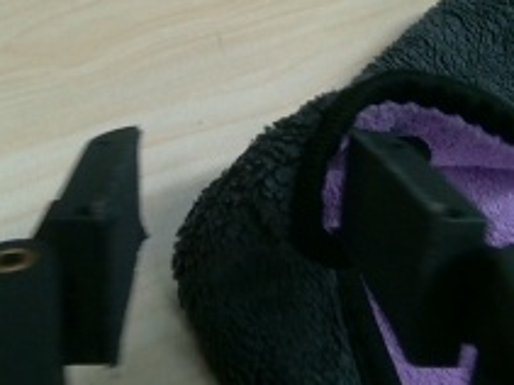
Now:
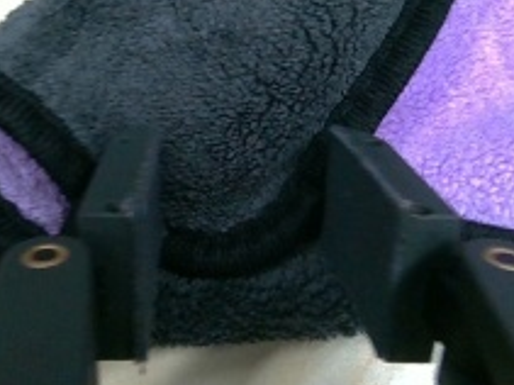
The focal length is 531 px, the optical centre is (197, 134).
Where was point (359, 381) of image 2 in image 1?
out of view
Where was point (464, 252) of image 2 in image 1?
on the gripper
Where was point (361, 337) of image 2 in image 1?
on the gripper
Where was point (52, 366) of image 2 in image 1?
on the gripper
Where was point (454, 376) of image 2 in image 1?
on the gripper
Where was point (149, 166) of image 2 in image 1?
on the gripper
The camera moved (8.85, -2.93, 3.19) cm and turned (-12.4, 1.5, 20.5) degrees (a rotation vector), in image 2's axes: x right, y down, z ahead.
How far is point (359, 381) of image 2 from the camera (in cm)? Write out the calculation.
In image 1: out of view, so can't triangulate
Depth ≈ 11.0 cm
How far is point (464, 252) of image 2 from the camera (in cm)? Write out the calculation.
In image 1: it moves with the camera, so can't triangulate
Depth ≈ 6.7 cm
